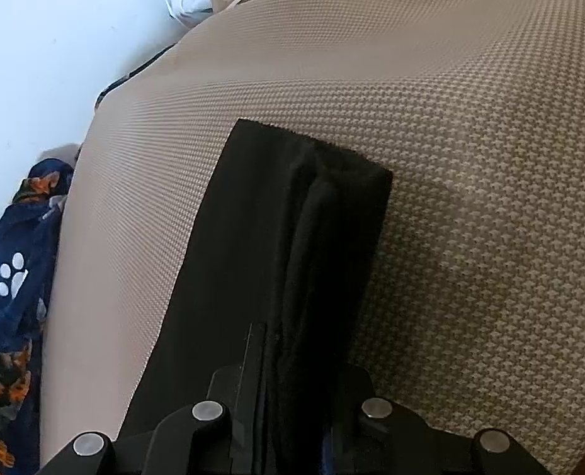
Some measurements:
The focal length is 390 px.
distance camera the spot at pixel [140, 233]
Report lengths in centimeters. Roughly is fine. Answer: 27 centimeters
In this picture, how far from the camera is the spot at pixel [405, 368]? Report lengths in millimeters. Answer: 112 millimeters
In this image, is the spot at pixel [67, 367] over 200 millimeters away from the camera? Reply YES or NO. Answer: YES
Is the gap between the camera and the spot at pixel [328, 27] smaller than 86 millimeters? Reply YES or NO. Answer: NO
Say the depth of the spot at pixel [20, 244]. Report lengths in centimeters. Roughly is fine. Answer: 52 centimeters
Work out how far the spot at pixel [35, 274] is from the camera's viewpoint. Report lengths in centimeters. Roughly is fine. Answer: 51 centimeters
